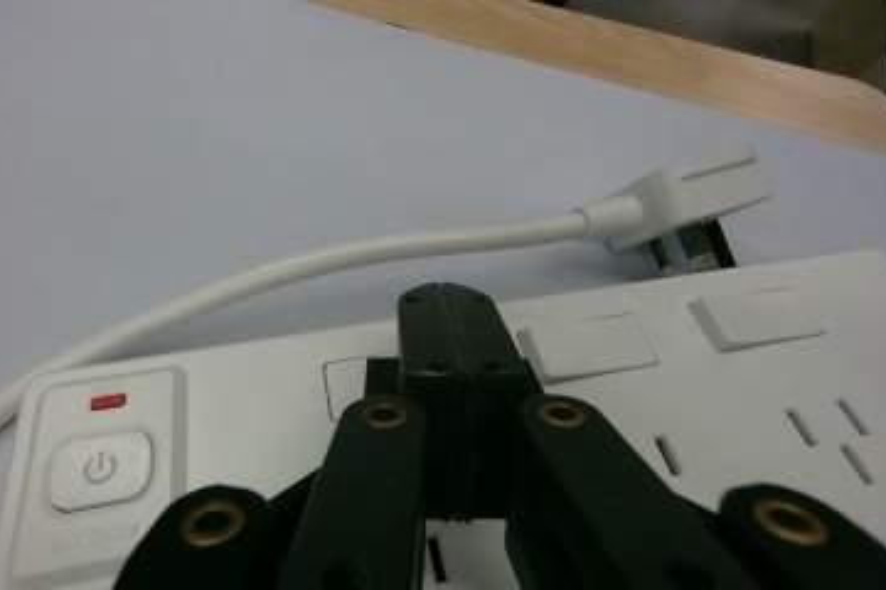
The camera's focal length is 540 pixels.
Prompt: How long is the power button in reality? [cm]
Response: 1.8 cm

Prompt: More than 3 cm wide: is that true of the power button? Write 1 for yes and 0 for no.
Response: 0

